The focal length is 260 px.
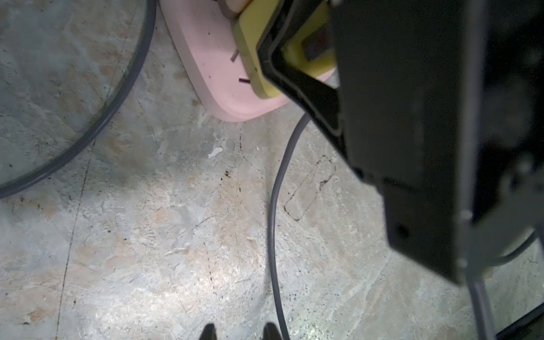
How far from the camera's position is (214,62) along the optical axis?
0.142 meters

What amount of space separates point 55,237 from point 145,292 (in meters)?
0.064

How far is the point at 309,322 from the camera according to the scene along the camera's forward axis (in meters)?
0.225

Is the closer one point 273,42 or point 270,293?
point 273,42

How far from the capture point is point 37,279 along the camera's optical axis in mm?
132

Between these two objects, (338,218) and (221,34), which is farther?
(338,218)

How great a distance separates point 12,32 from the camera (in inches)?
4.82

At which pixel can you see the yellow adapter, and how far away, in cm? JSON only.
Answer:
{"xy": [259, 21], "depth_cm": 12.1}

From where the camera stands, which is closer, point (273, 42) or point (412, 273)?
point (273, 42)

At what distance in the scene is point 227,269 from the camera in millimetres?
186

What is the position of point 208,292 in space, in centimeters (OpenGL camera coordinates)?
(-4.7, -8.4, -18.1)

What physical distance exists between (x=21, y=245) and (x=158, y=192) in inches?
3.12

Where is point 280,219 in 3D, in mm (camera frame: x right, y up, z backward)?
(5, -37, -204)

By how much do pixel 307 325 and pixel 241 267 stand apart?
8.5 cm

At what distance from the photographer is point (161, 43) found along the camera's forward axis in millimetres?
156

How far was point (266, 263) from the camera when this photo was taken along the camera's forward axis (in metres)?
0.201

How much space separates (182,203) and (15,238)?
94mm

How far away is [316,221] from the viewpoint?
0.721 feet
